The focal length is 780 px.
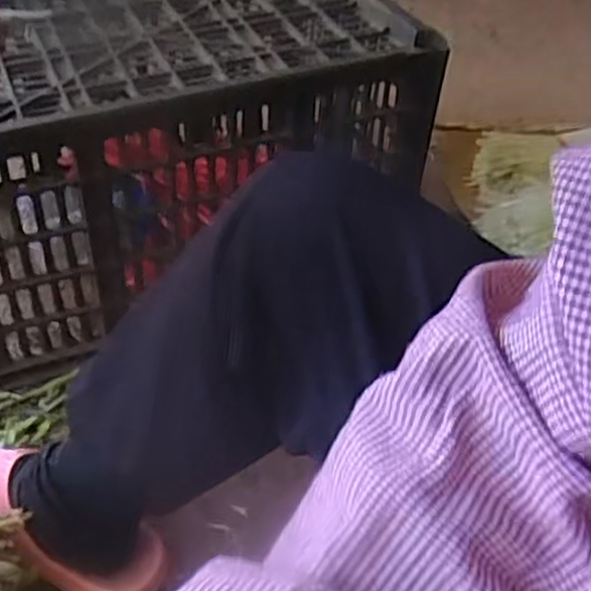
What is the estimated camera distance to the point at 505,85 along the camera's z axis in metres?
1.388

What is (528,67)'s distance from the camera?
4.556 feet

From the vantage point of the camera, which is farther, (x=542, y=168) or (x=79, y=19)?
(x=542, y=168)

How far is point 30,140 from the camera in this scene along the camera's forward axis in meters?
0.624

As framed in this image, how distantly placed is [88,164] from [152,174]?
0.059m

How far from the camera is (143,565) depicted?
2.071 feet

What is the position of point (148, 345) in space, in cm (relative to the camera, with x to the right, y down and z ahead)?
(-9.1, 3.1, 48.3)

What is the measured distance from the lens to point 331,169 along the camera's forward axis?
40.9 cm

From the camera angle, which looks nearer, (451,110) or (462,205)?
(462,205)

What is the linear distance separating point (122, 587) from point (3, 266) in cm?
29.5

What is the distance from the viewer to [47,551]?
0.604 metres

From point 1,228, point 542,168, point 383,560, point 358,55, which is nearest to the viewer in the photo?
point 383,560

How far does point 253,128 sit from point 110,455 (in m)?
0.331

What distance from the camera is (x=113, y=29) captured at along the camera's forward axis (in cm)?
78.0

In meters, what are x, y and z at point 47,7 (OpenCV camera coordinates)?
(-0.266, -0.310, 0.818)

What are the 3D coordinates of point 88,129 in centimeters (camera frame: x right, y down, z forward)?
(-17.3, -13.8, 63.9)

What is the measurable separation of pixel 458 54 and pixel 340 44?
546 mm

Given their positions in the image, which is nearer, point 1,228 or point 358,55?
point 1,228

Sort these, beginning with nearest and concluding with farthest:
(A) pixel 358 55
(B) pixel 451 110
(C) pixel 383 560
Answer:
(C) pixel 383 560, (A) pixel 358 55, (B) pixel 451 110

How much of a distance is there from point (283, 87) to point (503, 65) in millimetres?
782

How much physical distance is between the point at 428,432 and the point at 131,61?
59.2cm

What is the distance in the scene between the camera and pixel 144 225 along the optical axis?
726 millimetres

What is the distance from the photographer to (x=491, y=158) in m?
0.954
